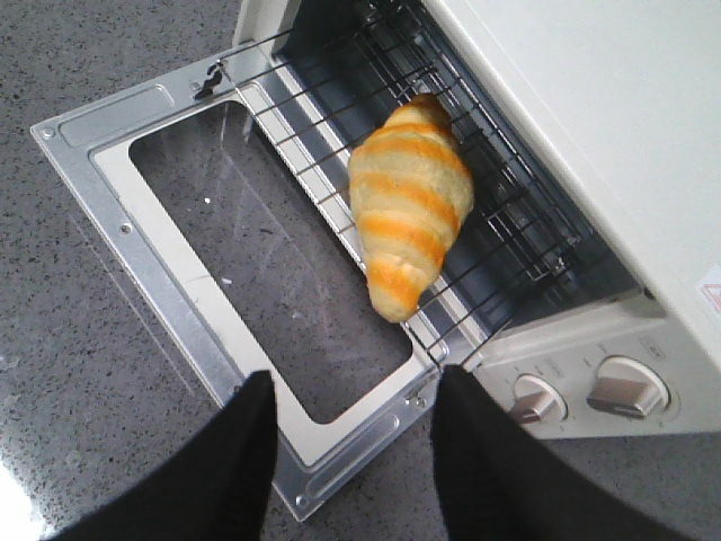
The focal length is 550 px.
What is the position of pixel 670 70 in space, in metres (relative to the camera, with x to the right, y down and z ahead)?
(0.171, -0.105, 0.311)

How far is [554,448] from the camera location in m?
0.438

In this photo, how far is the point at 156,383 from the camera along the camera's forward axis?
1.127 feet

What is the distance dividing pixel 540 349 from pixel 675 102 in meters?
0.156

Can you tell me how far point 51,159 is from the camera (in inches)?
13.06

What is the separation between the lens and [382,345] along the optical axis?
1.343 feet

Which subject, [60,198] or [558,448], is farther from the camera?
[558,448]

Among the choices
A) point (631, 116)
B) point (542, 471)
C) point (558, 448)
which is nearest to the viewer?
point (542, 471)

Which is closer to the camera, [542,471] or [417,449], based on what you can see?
[542,471]

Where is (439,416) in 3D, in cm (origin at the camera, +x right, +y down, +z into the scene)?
(1.5, 3.1, 10.7)

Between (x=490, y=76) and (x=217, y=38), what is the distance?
0.901ft

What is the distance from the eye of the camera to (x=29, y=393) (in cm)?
31.7

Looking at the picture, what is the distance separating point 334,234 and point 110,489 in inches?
8.66

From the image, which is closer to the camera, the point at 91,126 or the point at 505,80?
the point at 505,80

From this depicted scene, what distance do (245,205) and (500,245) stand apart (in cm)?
20.1

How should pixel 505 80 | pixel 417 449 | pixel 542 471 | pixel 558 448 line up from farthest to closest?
pixel 558 448
pixel 417 449
pixel 505 80
pixel 542 471

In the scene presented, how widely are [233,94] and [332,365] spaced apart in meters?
0.204

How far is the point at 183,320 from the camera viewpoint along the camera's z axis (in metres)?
0.328

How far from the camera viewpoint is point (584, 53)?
0.933 feet

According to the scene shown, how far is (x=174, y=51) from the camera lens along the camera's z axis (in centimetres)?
42.8

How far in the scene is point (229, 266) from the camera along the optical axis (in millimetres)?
385

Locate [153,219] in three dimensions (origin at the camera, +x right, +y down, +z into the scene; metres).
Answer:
(-0.130, -0.024, 0.341)

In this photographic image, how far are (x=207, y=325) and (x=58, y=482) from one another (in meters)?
0.116
